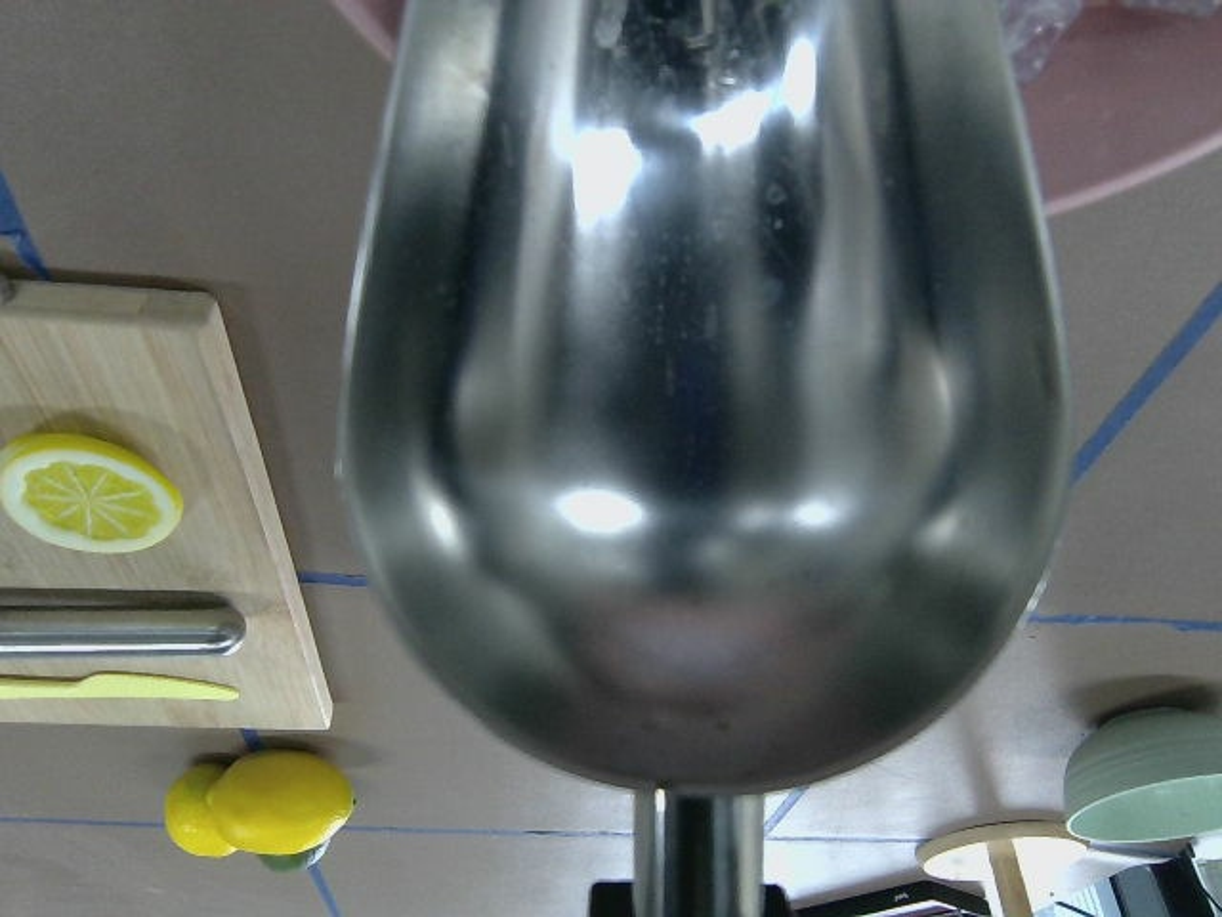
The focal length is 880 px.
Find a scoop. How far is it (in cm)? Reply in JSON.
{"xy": [707, 444], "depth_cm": 9.7}
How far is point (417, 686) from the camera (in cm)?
52.6
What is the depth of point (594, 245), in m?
0.099
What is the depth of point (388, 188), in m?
0.111
